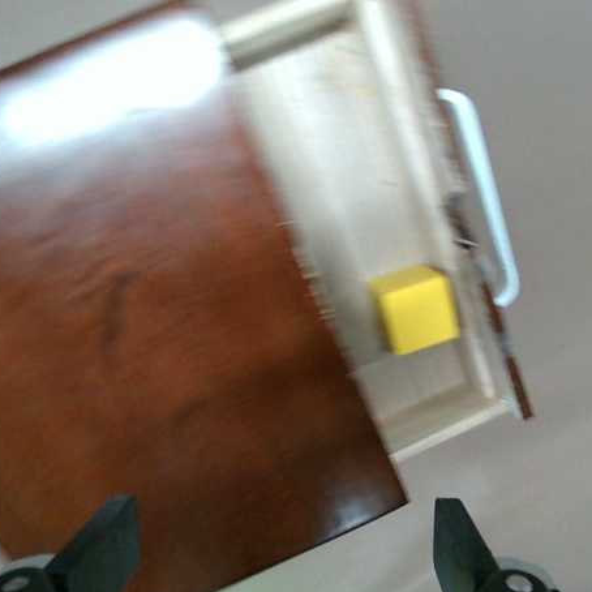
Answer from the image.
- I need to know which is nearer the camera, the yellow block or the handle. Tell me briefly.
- The yellow block, it seems.
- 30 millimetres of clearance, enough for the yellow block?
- No.
